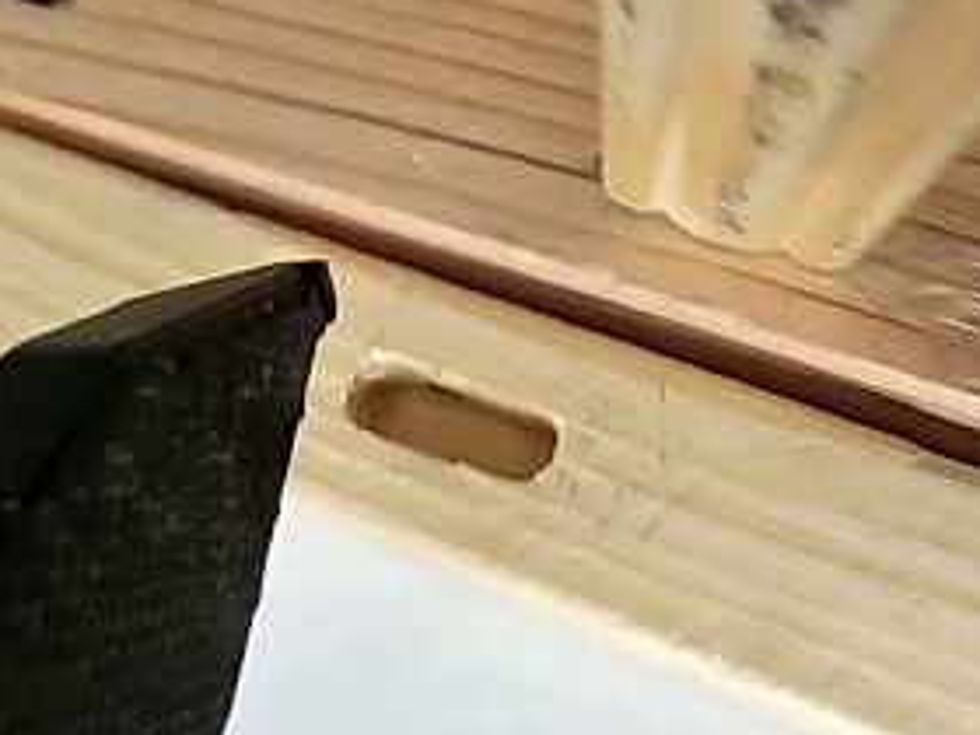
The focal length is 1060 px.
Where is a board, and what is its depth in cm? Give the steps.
Position in the image: (894, 589)
Edge pixels: (498, 586), (604, 338)
Span in the image = √((604 - 498)² + (586 - 338)²) = 270 px
True span ≈ 3.5 cm
Distance = focal length · true span / span in the image = 1060 · 3.5 / 270 = 13.7 cm
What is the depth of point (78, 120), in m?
0.167
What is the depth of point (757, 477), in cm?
13.9
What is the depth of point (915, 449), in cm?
13.9
